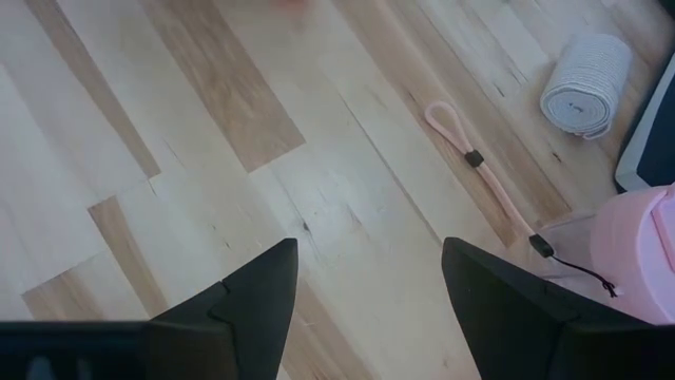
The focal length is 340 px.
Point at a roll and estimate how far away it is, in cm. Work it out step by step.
Position in the image: (586, 82)
Opposite edges: (568, 131), (607, 35)
Size in the image = sqrt((607 - 568)^2 + (131 - 35)^2) = 104 px
Physical size ≈ 9.0 cm
Depth = focal length * physical size / size in the image = 340 * 9.0 / 104 = 29.4 cm
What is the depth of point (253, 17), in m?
0.257
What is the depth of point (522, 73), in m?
0.320
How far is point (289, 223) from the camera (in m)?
0.222
